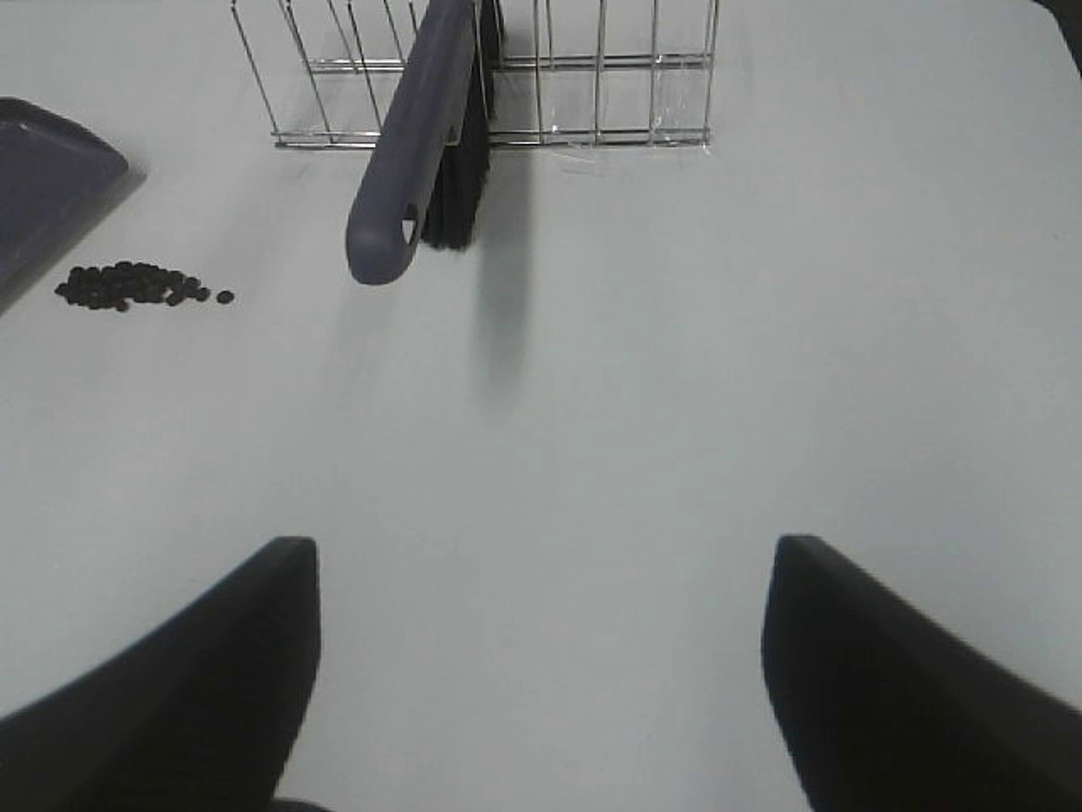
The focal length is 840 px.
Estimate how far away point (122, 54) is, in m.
0.648
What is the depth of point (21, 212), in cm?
56.1
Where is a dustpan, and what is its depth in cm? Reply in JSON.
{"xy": [43, 178], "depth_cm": 57.7}
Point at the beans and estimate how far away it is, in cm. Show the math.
Pixel: (137, 286)
Endpoints: (56, 286), (205, 286)
Span in pixels = 205 - 56 = 149 px
Actual span: about 9.3 cm
Depth = focal length * actual span / span in pixels = 840 * 9.3 / 149 = 52.4 cm
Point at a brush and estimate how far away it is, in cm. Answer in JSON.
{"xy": [415, 154], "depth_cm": 38.2}
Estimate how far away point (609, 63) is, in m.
0.615
